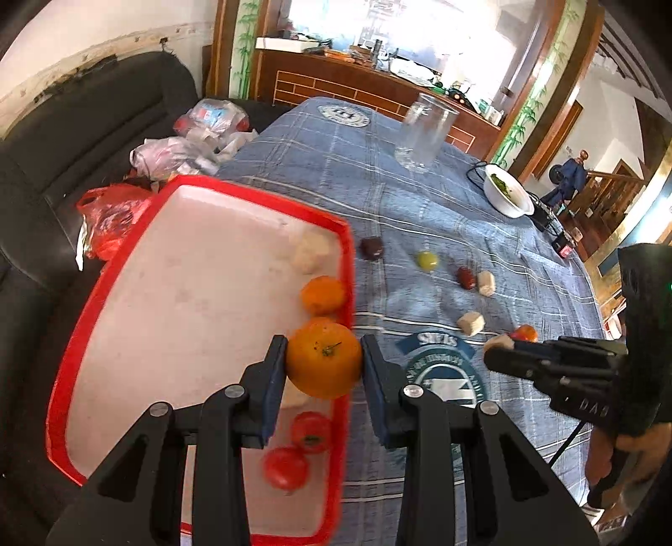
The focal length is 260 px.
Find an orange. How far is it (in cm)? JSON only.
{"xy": [323, 363], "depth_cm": 9.9}
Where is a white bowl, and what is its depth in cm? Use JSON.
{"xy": [521, 205], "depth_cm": 45.6}
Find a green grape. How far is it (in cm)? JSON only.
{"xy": [428, 260], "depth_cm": 29.2}
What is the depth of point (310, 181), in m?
0.315
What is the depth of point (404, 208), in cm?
35.9
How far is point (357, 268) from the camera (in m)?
0.279
